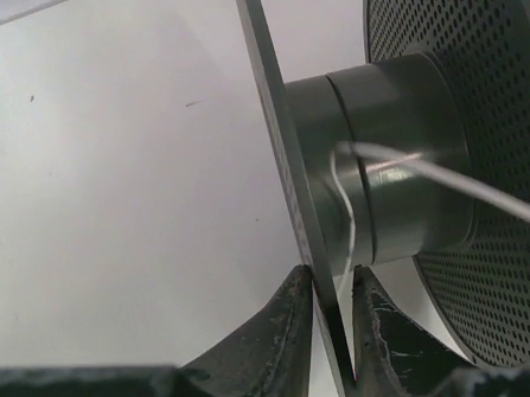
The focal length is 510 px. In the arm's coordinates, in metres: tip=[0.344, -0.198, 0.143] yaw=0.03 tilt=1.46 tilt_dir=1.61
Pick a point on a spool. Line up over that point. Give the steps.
Spool: pixel (452, 97)
Going straight down, the gripper lands at: (332, 279)
Offset right in the picture ≈ 0.039 m
Offset up in the picture ≈ 0.054 m
Picture right, in the arm's axes = (cos(yaw), sin(yaw)) = (cos(0.03), sin(0.03)) = (1.000, 0.030)
Picture up, in the arm's axes = (-sin(yaw), cos(yaw)) = (-0.030, 1.000)
Move = offset right × picture right + offset up × picture up = 0.039 × (1.000, 0.030) + 0.054 × (-0.030, 1.000) = (0.037, 0.055) m
New position = tip + move = (0.344, -0.198) + (0.037, 0.055) = (0.381, -0.143) m
Distance to move = √(0.037² + 0.055²) = 0.066 m
Lined up before moving (within 0.02 m)? 0.066 ≥ 0.02, so no
